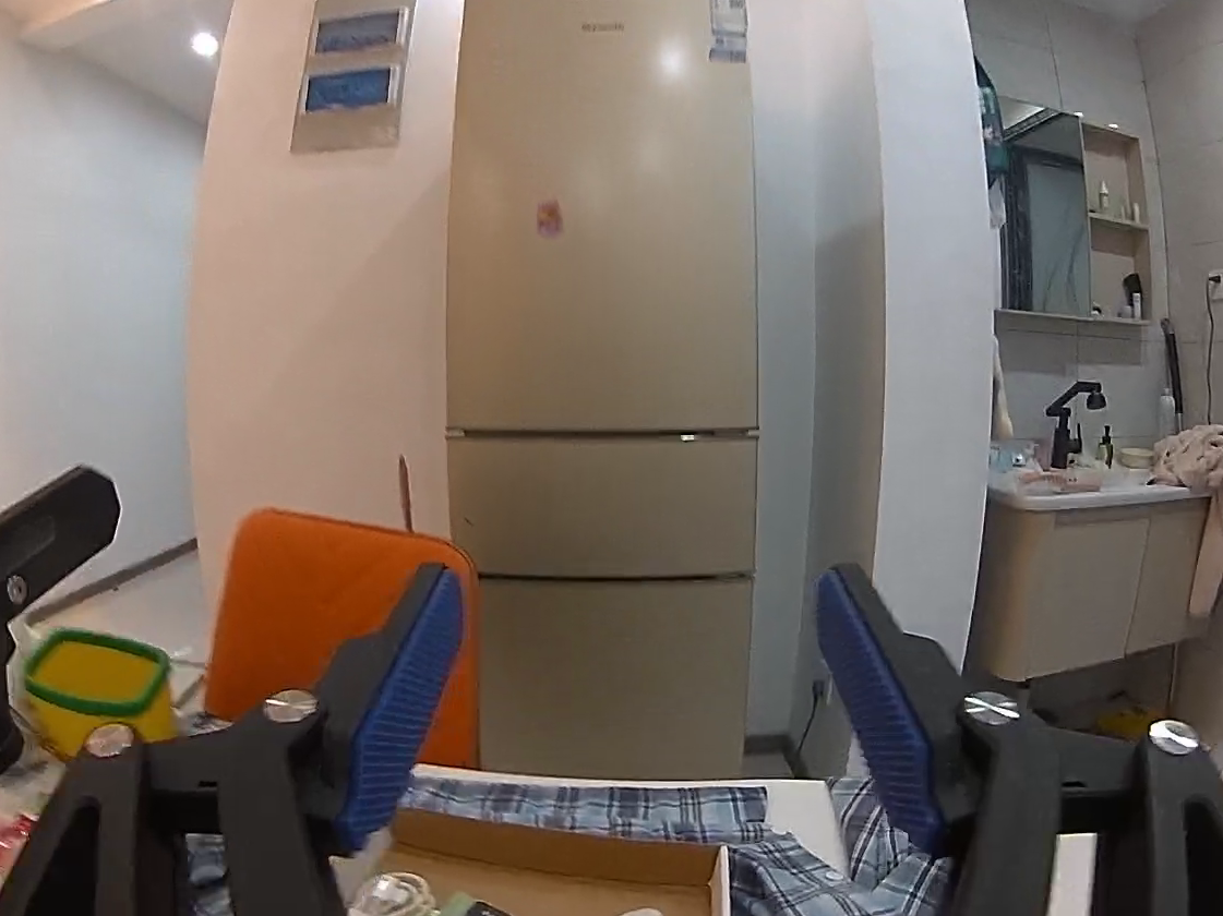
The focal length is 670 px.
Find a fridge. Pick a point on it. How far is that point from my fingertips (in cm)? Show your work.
Where the fingertips would meet: pixel (646, 582), depth: about 12.9 cm
Fridge: pixel (601, 201), depth: about 107.0 cm
Forward = object depth - fingertip depth = 107.0 - 12.9 = 94.1 cm
Right of the fingertips: about -6.6 cm
Down from the fingertips: about -35.9 cm
Distance = sqrt(forward^2 + right^2 + down^2) = sqrt(94.1^2 + (-6.6)^2 + (-35.9)^2) = 100.9 cm
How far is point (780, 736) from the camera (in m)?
1.659
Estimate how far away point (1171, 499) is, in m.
1.186
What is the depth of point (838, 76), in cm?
135.3
